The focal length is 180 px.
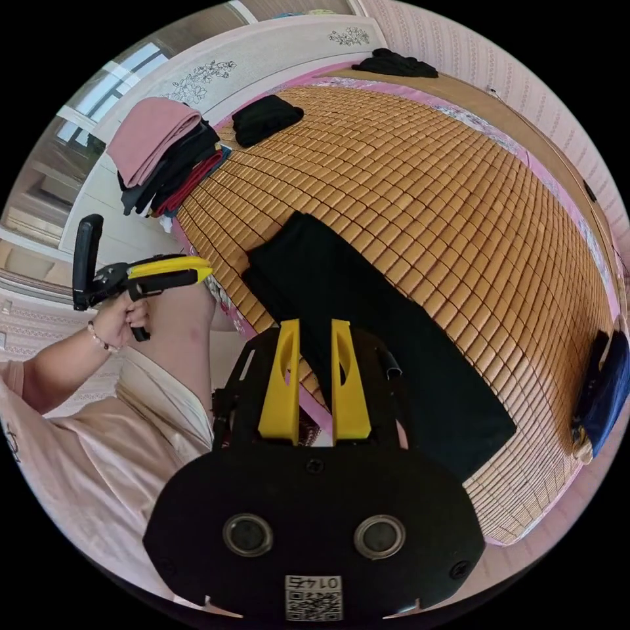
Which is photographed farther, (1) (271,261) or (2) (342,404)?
(1) (271,261)

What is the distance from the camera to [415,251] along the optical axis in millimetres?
216

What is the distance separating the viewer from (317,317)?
0.758 ft

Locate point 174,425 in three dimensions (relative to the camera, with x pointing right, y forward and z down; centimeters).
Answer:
(-22.0, 20.5, 16.1)

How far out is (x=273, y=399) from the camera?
68 mm

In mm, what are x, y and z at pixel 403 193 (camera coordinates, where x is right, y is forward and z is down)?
(135, 229, -198)

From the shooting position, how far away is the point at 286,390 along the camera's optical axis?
7.2 centimetres

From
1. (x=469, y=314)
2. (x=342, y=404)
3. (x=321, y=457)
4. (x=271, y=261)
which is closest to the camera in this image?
(x=321, y=457)

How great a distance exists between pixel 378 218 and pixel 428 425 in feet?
0.935

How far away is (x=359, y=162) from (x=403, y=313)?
0.279m

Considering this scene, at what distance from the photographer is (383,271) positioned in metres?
0.224

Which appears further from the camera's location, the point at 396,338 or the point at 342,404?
the point at 396,338

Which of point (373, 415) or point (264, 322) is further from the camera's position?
point (264, 322)

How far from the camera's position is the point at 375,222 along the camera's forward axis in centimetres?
23.2

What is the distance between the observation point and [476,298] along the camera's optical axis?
19.0 cm

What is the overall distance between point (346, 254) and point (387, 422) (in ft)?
0.710

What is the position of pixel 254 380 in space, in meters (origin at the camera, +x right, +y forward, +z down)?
(-0.028, 0.075, 0.026)

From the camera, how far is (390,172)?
9.36 inches

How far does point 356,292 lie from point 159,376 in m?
0.330

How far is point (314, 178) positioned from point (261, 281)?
202 millimetres

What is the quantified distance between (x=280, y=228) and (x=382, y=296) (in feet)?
0.611

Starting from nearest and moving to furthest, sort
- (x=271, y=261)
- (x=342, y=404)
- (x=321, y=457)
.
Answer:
(x=321, y=457) → (x=342, y=404) → (x=271, y=261)

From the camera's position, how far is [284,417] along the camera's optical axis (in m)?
0.062
